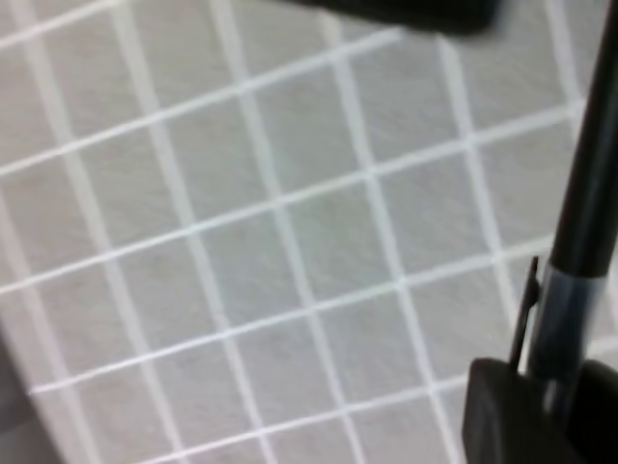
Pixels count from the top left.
Q1. Depth to the point at (365, 232), please. I need it in mm. No need to be exact.
A1. 240 mm.

Q2. What depth does the camera see the point at (248, 98) at (mm)? No need to be exact.
A2. 234 mm.

Q3. What's the straight distance from the point at (33, 390) over to the point at (308, 121) (mm)? No need to be exact.
A3. 177 mm.

Q4. Camera distance of the point at (33, 390) (mm)? No need to be exact.
A4. 275 mm.

Q5. How far away does the point at (93, 115) sit from the point where this was shot (mm)? No need to be exact.
A5. 243 mm.

Q6. Let me know the depth of the point at (308, 121). I need it in mm. No need to be exact.
A6. 233 mm.

